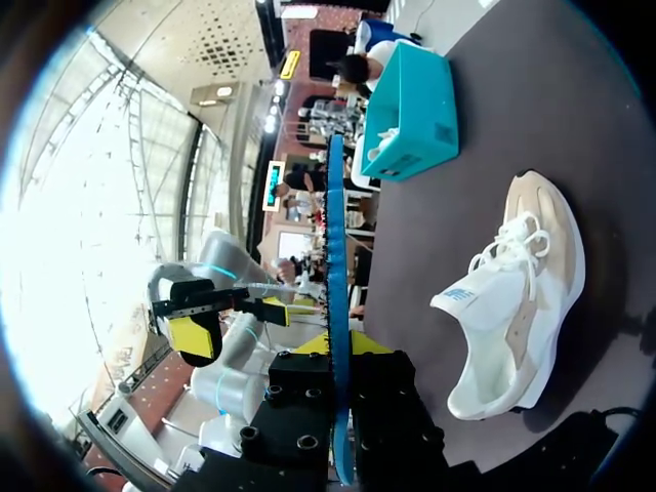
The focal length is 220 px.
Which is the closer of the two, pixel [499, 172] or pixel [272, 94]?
Pixel [499, 172].
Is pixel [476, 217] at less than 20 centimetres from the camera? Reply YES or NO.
NO.
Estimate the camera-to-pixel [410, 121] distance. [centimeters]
35 centimetres.
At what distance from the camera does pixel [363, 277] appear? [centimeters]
279 centimetres.
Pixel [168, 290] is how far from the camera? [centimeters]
18 centimetres.
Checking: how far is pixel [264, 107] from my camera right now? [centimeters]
510 centimetres.
